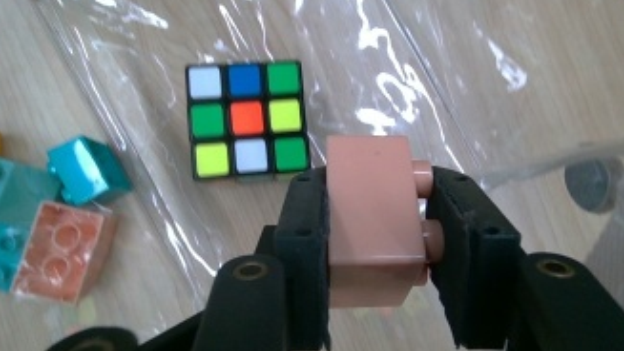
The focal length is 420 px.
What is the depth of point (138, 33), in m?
0.248
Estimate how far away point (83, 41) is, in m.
0.242
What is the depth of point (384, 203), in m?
0.094
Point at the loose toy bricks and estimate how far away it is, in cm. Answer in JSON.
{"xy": [27, 220], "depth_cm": 21.5}
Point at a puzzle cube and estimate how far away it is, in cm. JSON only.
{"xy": [247, 119], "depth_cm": 19.8}
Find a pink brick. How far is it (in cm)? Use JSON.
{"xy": [374, 220], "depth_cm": 9.1}
